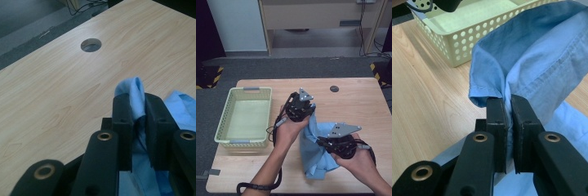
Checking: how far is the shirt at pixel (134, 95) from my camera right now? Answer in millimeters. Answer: 107 mm
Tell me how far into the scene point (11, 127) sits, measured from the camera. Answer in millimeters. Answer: 321 mm
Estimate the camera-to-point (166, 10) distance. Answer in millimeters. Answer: 463 mm
